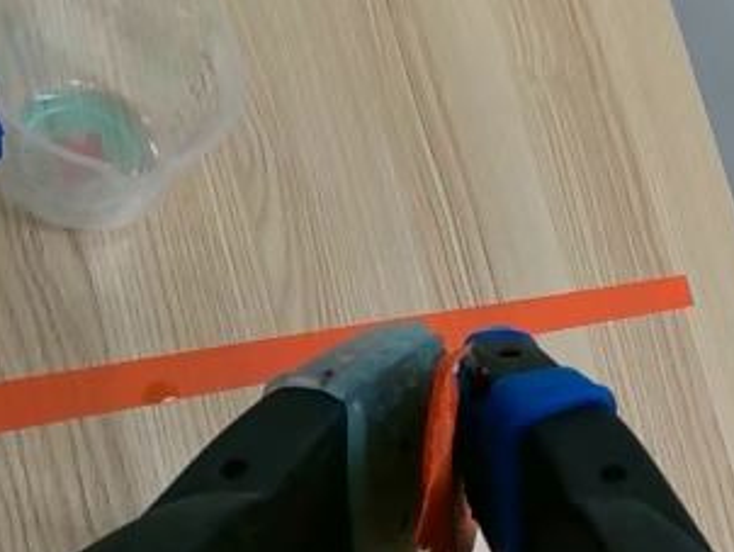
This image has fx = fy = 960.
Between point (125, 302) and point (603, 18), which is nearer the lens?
point (125, 302)

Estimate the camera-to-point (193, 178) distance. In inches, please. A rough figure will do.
roughly 18 in

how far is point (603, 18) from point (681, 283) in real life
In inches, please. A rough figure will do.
roughly 7 in

